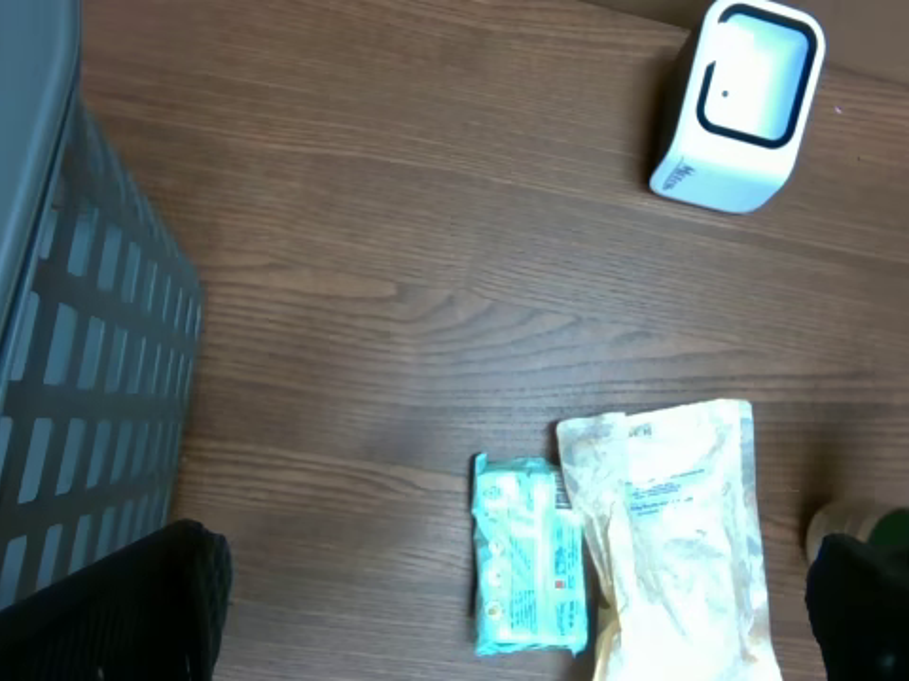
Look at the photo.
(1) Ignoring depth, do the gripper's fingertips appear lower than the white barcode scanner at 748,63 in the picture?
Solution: Yes.
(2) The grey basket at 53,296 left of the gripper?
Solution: Yes.
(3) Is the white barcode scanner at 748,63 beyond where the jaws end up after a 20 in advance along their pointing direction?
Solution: No.
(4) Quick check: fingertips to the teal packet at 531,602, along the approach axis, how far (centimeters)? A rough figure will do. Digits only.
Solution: 20
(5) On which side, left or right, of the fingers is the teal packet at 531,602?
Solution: right
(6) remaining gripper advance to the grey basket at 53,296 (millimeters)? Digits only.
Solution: 100
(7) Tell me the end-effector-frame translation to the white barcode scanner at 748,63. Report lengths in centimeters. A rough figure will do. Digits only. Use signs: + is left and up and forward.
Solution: -16, 6, 38
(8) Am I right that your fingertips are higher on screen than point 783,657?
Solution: Yes.
